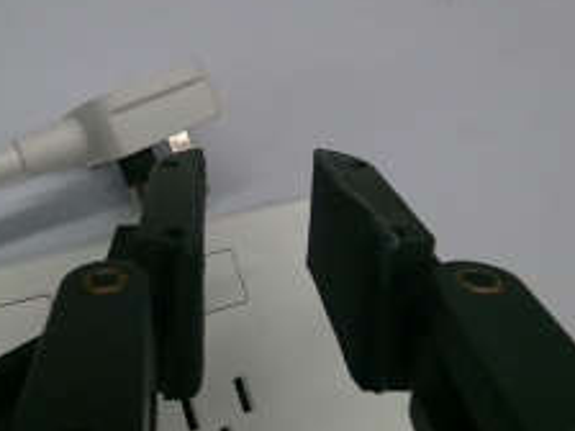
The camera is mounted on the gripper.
The estimated depth of the white angled plug at column 145, row 109 from the camera is 13.4 cm.
Out of the spot at column 62, row 134 and the spot at column 424, row 21, closest to the camera is the spot at column 62, row 134.
As for the spot at column 211, row 378 and the spot at column 514, row 147, the farther away is the spot at column 514, row 147.
The straight-line distance between the spot at column 460, row 106 and the white angled plug at column 145, row 109 is 12.7 cm.
